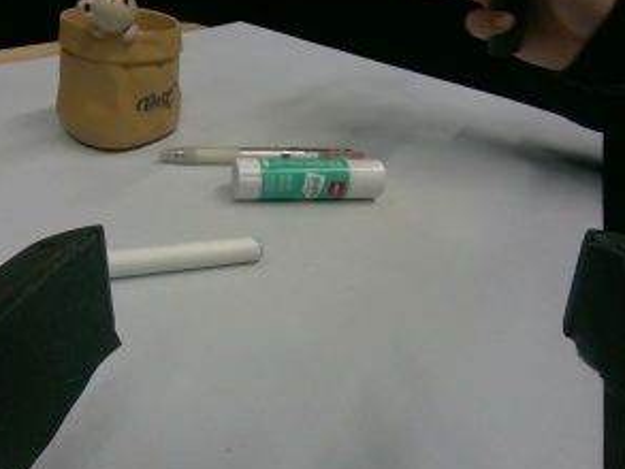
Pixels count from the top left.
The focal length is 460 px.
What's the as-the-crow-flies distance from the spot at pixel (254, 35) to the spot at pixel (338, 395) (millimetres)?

565

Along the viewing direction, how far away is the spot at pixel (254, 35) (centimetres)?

62.8

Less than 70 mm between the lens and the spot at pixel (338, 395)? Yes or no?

no

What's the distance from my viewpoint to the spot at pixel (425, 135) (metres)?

0.426

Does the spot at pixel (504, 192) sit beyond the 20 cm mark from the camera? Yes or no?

yes

